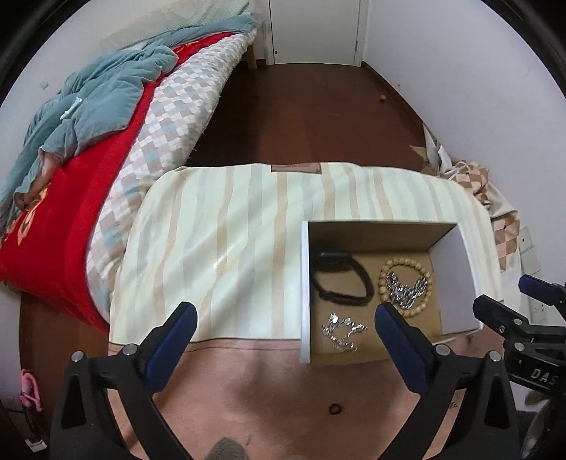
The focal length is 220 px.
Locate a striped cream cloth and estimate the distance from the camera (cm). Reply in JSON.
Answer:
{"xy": [230, 255], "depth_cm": 24.6}

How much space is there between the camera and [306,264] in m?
0.17

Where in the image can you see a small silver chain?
(341,331)

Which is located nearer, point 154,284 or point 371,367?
point 371,367

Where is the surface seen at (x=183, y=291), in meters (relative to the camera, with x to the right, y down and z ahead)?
(-0.118, 0.060, 0.229)

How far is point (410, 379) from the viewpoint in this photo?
0.205 ft

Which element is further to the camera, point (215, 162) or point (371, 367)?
point (215, 162)

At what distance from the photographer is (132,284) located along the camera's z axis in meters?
0.23

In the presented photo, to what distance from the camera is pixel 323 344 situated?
0.20 metres

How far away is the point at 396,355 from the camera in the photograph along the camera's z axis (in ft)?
0.25

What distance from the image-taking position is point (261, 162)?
0.94 metres

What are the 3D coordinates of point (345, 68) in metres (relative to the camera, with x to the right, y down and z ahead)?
(0.581, -1.646, 1.540)

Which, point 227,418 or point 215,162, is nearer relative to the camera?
point 227,418

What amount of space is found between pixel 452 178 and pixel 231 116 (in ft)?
3.92

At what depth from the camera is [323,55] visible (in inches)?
58.95

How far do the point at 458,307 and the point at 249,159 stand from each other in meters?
0.96

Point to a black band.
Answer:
(341, 283)

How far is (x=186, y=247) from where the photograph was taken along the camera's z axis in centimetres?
25.4

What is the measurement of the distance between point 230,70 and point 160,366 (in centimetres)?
102.0

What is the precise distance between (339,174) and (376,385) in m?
0.28

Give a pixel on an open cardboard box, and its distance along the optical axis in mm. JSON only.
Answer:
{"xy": [305, 290], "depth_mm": 163}

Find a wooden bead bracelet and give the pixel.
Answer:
(384,274)
